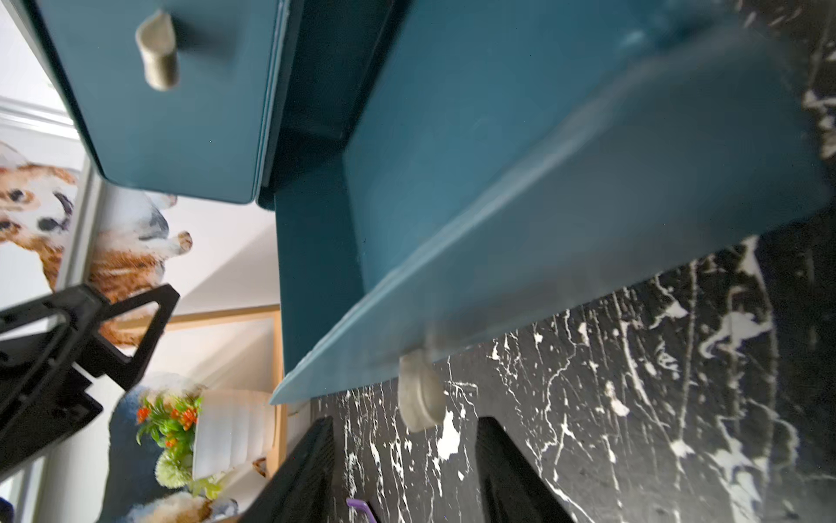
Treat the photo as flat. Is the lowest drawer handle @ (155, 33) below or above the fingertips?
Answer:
above
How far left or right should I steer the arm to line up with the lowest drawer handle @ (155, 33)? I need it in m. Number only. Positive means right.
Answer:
-0.082
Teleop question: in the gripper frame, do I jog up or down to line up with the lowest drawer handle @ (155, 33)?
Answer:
up
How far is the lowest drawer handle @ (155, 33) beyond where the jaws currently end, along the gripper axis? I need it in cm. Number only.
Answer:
5.2
